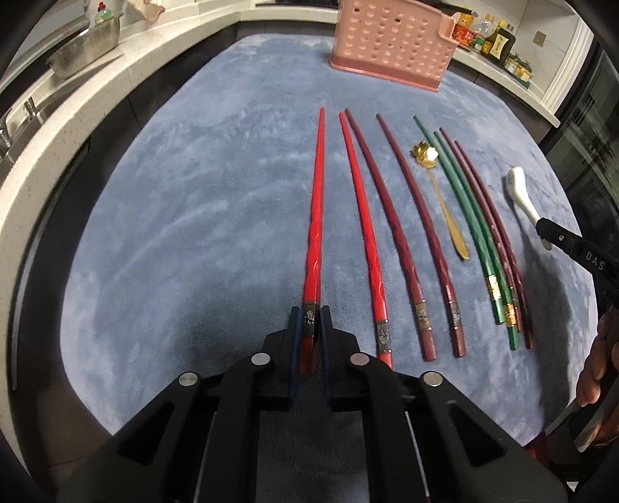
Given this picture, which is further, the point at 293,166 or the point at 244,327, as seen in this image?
the point at 293,166

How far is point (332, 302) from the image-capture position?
0.137 m

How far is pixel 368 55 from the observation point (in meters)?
0.248

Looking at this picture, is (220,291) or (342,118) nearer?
(220,291)

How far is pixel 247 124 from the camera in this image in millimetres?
199

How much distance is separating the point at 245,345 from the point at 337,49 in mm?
376

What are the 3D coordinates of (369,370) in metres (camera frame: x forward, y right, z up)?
(0.068, 0.019, -0.038)

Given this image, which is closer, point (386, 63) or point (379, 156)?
point (379, 156)

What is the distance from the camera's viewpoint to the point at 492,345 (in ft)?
0.425

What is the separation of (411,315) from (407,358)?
2.8cm

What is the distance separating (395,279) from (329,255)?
46 millimetres

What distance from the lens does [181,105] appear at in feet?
0.706

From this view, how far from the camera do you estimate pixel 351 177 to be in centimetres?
17.9

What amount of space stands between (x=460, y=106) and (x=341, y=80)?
211 millimetres

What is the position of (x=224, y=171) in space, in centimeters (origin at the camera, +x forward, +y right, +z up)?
(17.2, -6.7, 6.3)

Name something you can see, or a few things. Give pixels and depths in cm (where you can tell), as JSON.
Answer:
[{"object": "gold flower spoon", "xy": [441, 201], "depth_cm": 17.9}, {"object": "steel strainer basket", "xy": [83, 50]}, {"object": "bright red chopstick", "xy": [315, 216], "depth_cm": 15.8}, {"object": "blue mat", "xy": [193, 231], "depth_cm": 14.8}]

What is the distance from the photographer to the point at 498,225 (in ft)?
0.577

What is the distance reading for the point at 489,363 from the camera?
0.123 m
